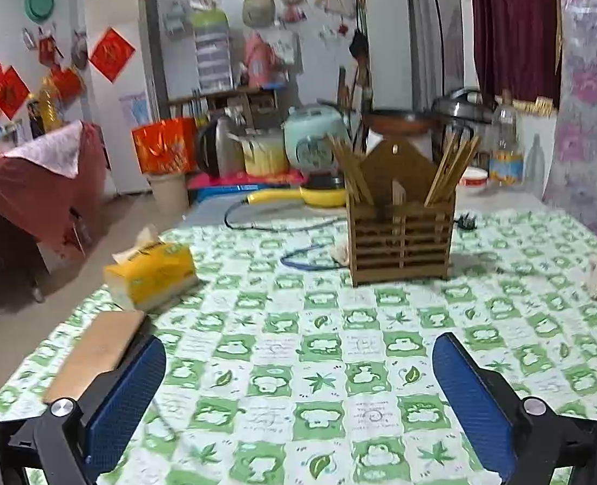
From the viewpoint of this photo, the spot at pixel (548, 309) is 34 cm away.
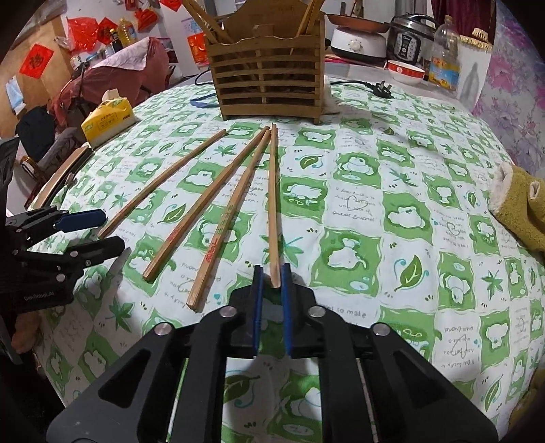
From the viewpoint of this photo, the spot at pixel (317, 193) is 17 cm away.
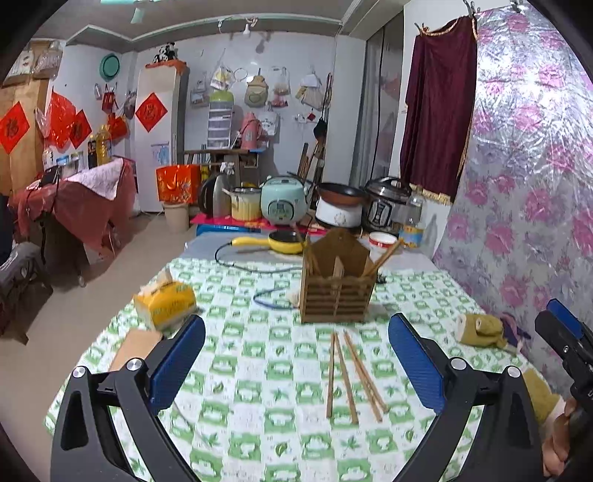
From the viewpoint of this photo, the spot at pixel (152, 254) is 156 cm away.
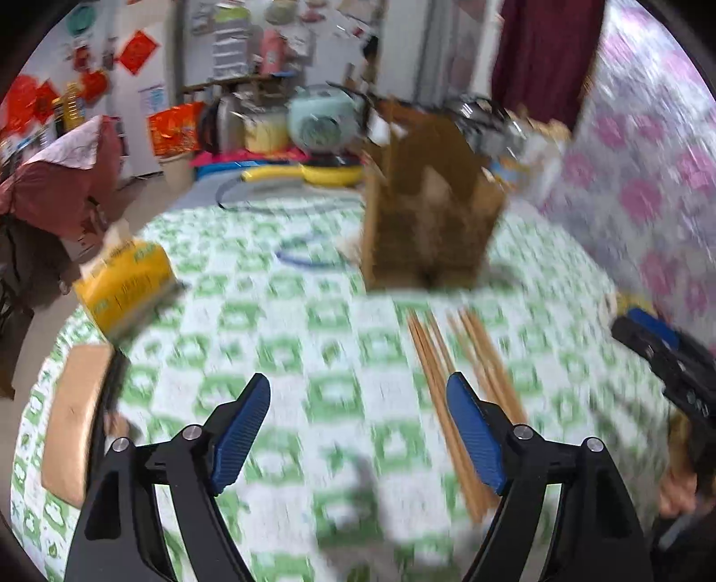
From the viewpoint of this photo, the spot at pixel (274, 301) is 29 cm away.
